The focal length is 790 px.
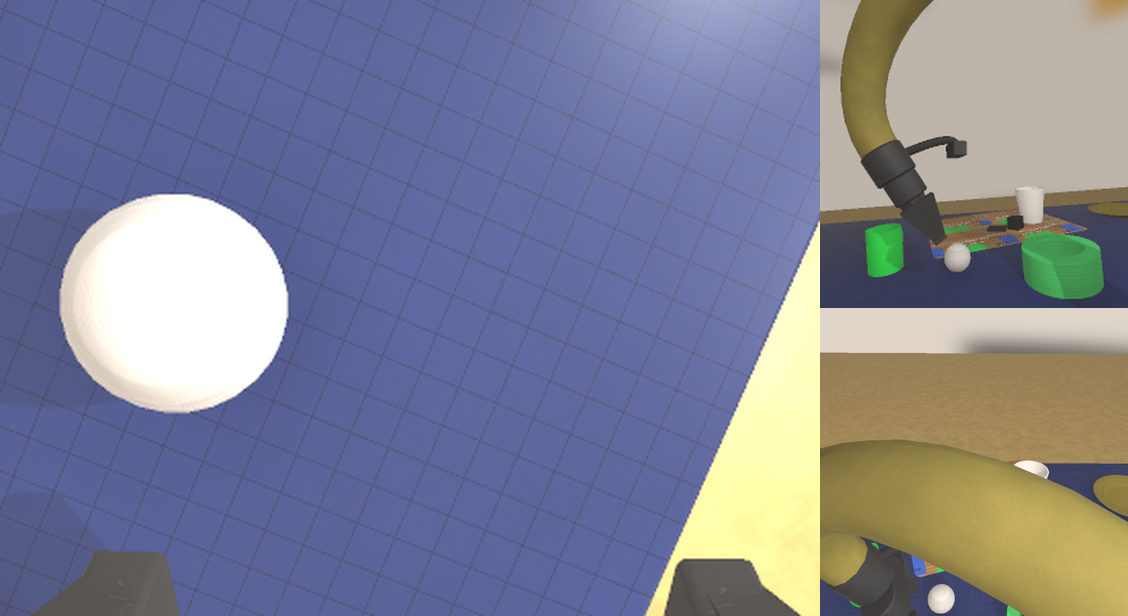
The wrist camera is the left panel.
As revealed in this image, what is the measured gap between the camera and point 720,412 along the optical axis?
0.670ft

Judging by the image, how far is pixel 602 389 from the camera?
203 millimetres

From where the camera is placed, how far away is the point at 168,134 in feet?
0.65

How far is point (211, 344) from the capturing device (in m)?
0.15

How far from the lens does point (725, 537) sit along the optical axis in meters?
0.82

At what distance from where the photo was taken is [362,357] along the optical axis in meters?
0.20

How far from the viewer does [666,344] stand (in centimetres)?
20.3

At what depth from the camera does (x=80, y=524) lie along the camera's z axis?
0.644 feet

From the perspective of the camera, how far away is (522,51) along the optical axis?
201mm
